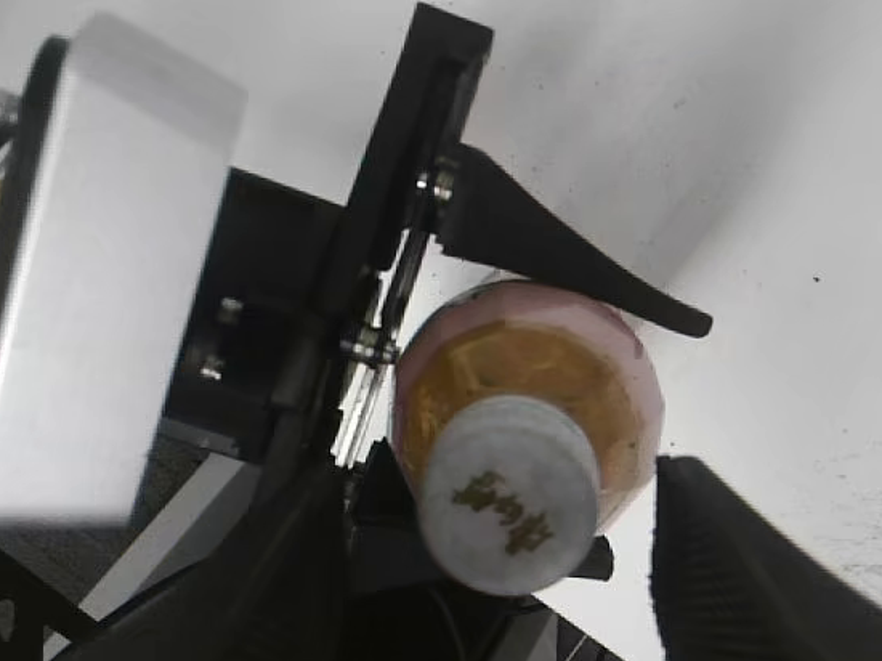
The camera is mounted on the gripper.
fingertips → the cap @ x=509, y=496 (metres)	0.005
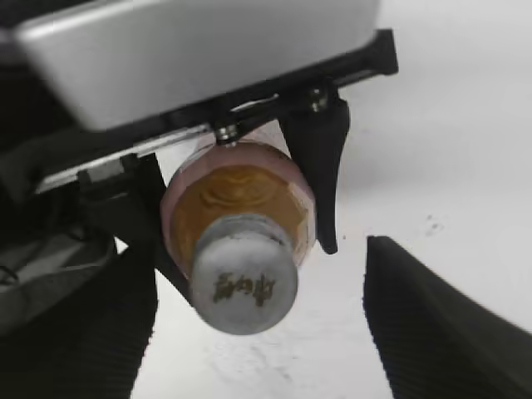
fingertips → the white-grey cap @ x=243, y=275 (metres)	0.018
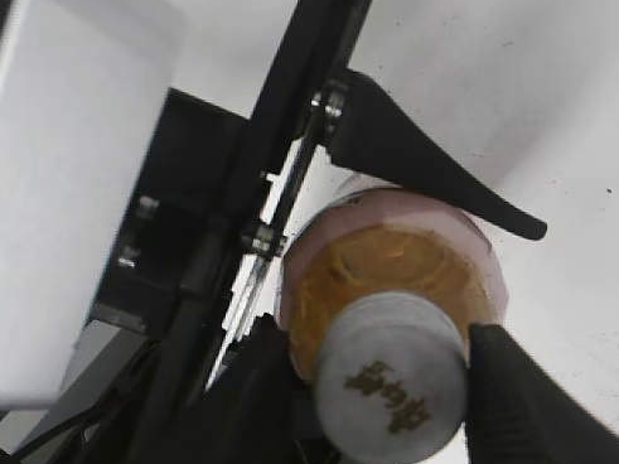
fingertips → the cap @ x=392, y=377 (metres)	0.016
